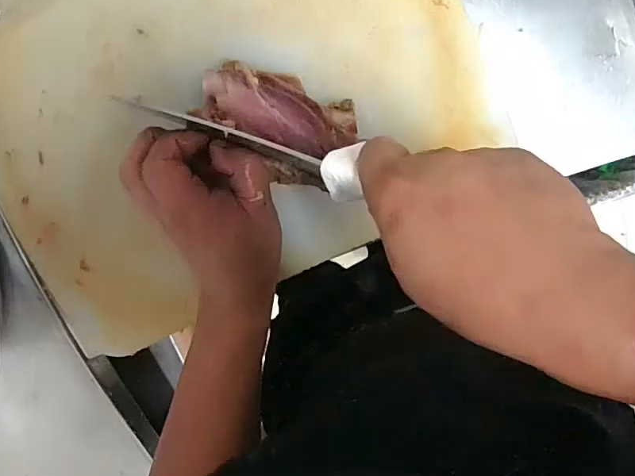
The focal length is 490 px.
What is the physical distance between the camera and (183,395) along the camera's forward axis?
0.319 meters

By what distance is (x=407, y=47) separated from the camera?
1.083 ft

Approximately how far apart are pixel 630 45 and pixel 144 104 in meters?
0.412

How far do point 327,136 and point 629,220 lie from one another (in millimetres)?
1298

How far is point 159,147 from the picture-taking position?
0.284 m

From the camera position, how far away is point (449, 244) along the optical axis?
18.4cm

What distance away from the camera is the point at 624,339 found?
0.151 m

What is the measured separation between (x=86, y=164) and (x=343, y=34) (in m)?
0.209

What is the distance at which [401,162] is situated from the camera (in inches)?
8.01

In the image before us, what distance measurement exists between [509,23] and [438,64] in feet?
0.274

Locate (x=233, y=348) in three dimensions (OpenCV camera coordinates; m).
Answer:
(-0.056, 0.072, 0.314)

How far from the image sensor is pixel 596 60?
359 millimetres

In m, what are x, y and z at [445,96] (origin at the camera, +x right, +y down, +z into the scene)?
(0.092, -0.107, 0.341)

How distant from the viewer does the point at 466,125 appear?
34.7 centimetres

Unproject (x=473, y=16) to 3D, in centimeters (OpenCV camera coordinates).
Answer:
(11.8, -18.0, 34.4)

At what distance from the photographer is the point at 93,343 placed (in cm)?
39.1
